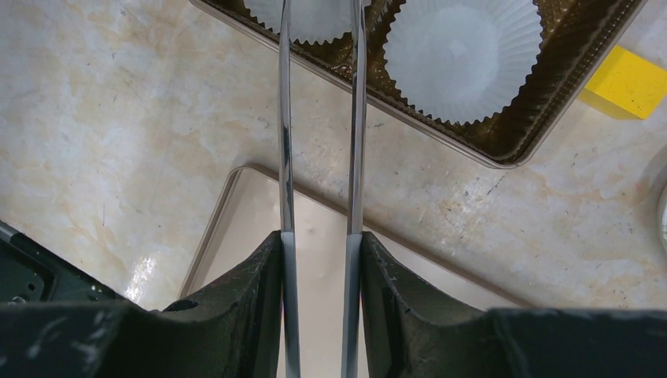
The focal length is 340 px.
<question>By how much should the gripper move forward to bring its tips level with the yellow block at (624, 92)?</question>
<answer>2.9 in</answer>
<question>how far is the yellow block at (624, 92) off the gripper centerline, left or right?</question>
<answer>6.2 in right</answer>
